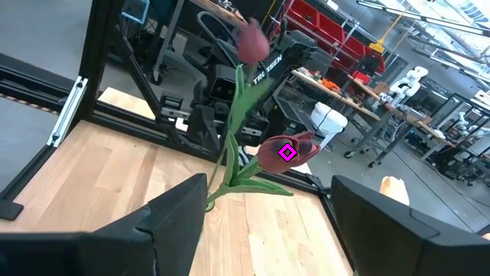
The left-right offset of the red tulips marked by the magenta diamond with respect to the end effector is 26 millimeters to the right.
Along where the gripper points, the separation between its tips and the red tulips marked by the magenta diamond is 107 millimeters.
